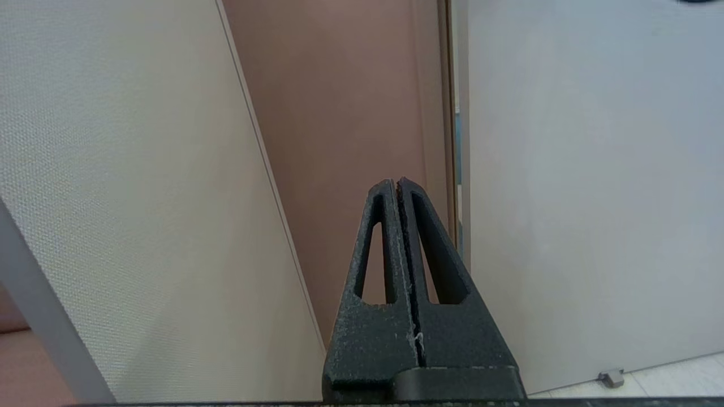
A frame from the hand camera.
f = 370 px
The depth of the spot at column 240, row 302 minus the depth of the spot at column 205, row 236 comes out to 0.052 m.
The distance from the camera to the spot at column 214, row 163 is 0.361 m.
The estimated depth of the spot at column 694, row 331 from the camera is 0.754 m.
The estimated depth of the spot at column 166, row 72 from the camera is 0.299 m.
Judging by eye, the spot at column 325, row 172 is 0.629 m from the camera.
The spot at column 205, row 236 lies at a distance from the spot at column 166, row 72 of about 0.140 m.
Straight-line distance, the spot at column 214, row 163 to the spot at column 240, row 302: 0.142 m.
